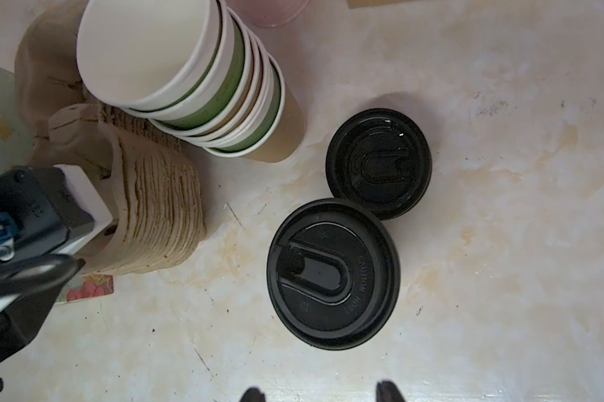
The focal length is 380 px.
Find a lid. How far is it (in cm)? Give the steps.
Position in the image: (334, 265)
Opposite edges: (267, 273), (399, 273)
Size in pixels = 399 - 267 = 132 px
Actual size: about 8.3 cm
Depth = focal length * actual size / size in pixels = 380 * 8.3 / 132 = 23.9 cm
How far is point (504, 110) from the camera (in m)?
0.339
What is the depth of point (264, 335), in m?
0.370
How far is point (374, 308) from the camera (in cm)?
23.0
